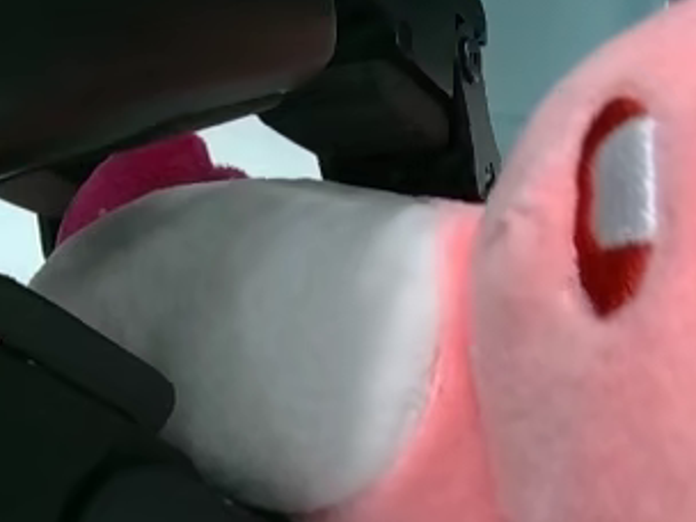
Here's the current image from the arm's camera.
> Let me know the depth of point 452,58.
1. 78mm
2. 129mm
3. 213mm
2. 129mm
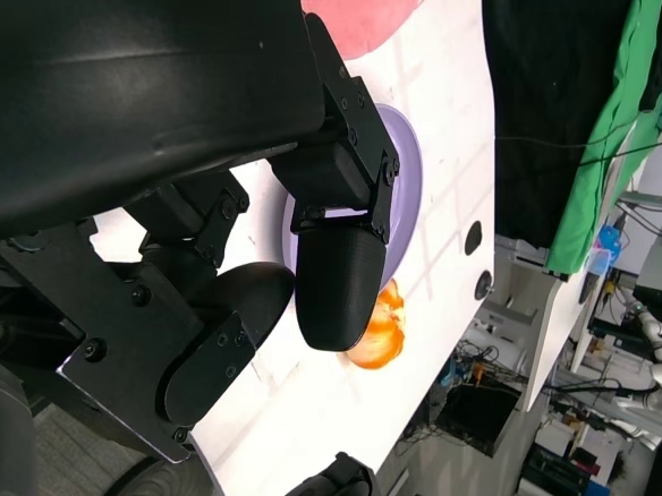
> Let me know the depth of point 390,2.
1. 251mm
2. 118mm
1. 251mm
